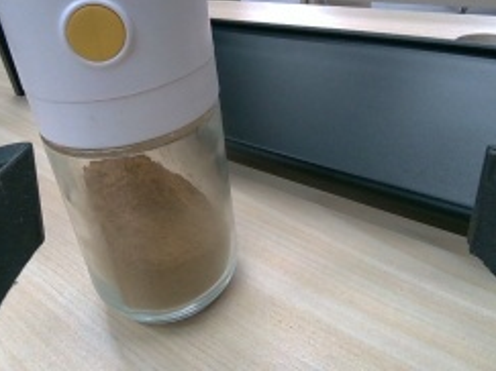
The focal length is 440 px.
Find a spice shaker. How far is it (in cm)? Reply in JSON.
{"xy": [103, 11], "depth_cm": 10.2}
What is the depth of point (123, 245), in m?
0.139
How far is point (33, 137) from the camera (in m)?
0.317
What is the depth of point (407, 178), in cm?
21.9
